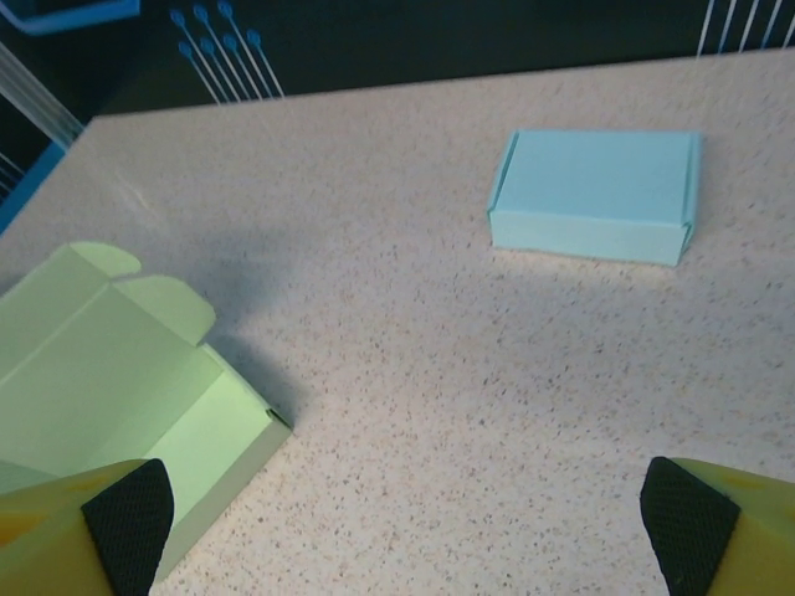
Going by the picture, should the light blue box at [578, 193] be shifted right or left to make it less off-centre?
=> left
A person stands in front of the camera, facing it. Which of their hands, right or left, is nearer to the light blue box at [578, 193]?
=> left
